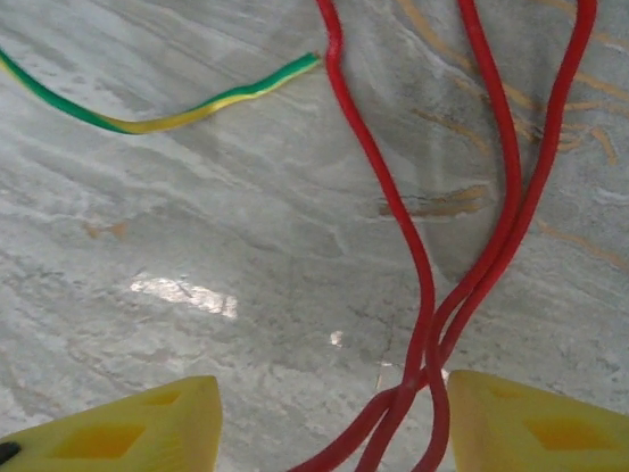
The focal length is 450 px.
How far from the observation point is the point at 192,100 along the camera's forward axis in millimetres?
100

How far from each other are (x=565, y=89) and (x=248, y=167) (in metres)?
0.068

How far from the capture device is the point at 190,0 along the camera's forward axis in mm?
95

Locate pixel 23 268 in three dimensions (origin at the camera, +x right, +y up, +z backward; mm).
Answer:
(-78, -9, -121)

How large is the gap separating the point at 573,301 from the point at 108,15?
0.398 ft

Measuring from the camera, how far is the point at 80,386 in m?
0.127

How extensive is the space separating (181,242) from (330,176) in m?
0.040

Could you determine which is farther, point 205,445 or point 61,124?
point 61,124

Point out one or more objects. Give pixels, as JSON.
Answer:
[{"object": "green-yellow wire", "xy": [168, 122]}]

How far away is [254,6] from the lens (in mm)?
93

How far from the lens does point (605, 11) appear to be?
0.081 m

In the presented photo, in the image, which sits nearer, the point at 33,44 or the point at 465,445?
the point at 465,445

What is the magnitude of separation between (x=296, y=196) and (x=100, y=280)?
5.7 centimetres

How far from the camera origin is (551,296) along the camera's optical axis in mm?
96

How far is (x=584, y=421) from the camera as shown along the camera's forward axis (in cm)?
6.9

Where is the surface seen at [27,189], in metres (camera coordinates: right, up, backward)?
(-0.073, 0.012, -0.114)

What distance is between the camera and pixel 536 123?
0.289 ft
